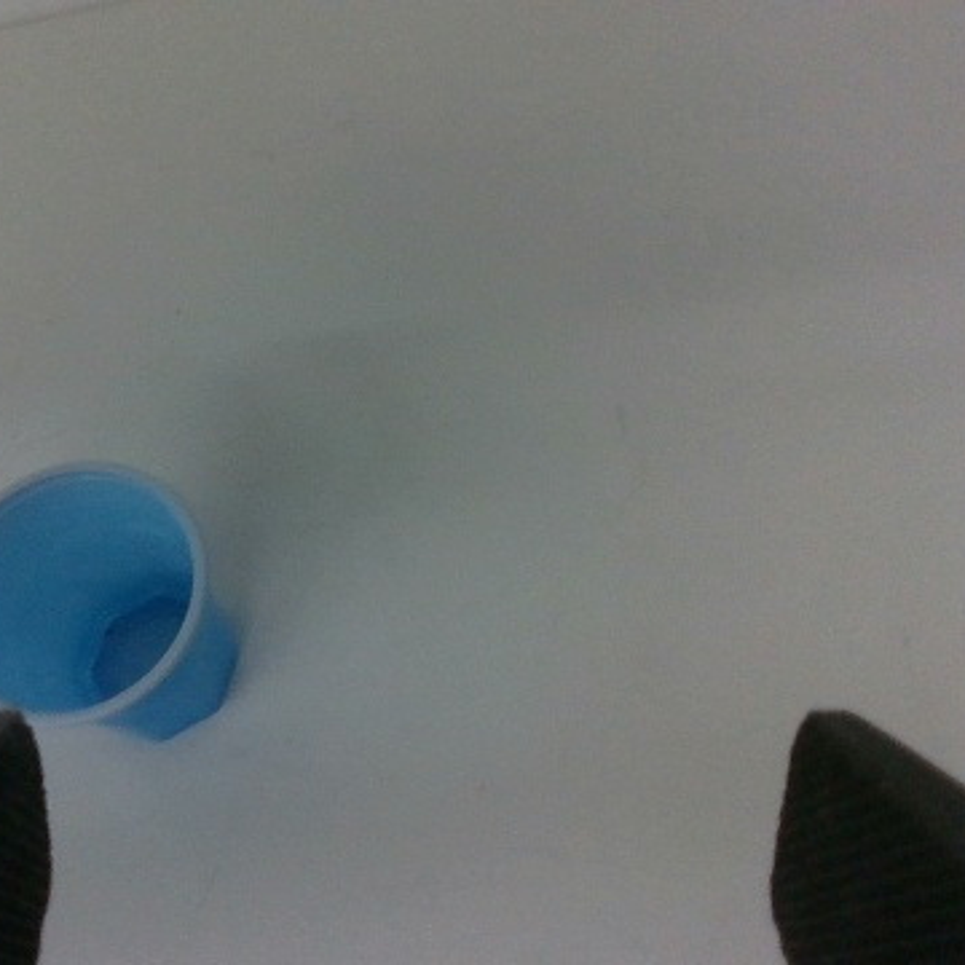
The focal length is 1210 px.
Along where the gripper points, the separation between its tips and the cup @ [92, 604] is 229 millimetres.
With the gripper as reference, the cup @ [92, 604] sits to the left.
